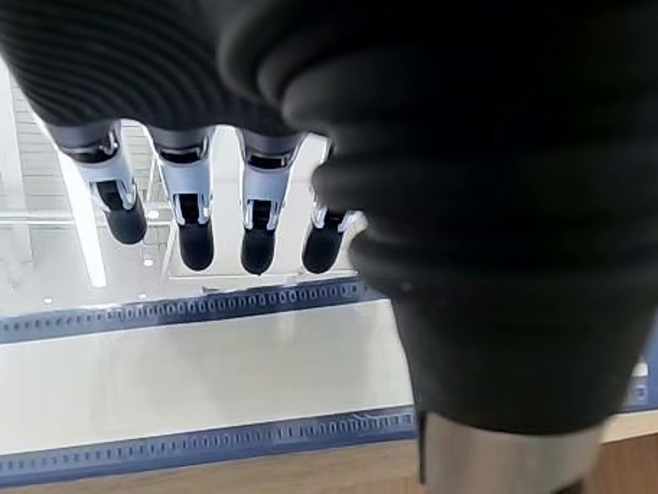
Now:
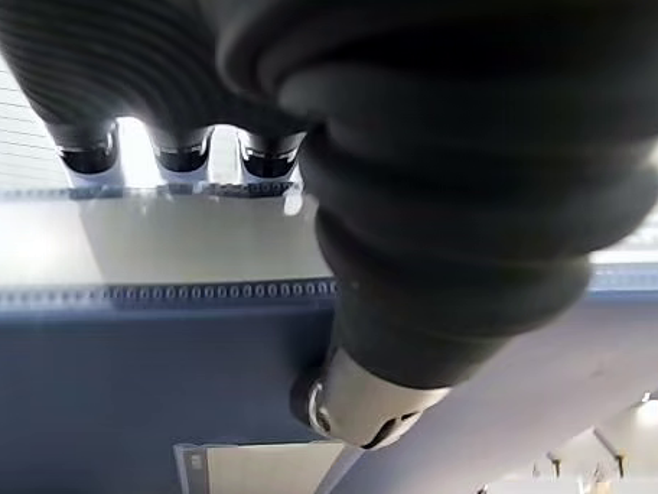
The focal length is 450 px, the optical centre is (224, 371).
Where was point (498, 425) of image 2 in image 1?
hidden
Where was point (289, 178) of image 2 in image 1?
hidden
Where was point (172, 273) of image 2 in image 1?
moved
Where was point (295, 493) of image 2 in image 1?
hidden
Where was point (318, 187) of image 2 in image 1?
on the gripper
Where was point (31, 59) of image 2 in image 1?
on the gripper
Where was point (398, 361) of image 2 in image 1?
on the gripper
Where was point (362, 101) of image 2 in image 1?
on the gripper
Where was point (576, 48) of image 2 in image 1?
on the gripper
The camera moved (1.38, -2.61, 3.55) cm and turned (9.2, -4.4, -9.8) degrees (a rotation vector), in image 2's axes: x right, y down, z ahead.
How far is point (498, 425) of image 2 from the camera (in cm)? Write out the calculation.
Match in image 1: hidden, so can't triangulate
Estimated depth: about 15.0 cm
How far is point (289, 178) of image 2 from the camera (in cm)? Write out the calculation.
Match in image 1: hidden, so can't triangulate
Estimated depth: about 12.1 cm
